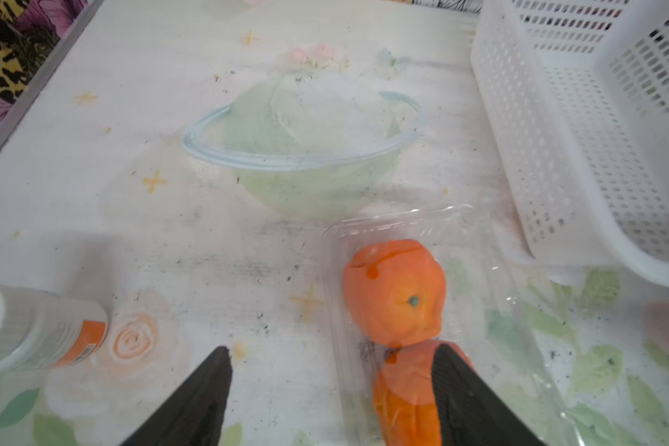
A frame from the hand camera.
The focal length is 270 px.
From the viewpoint of this photo, the bottle is 0.137 m away.
Lining my fingers up with the bottle takes a sideways move of 0.158 m to the left.
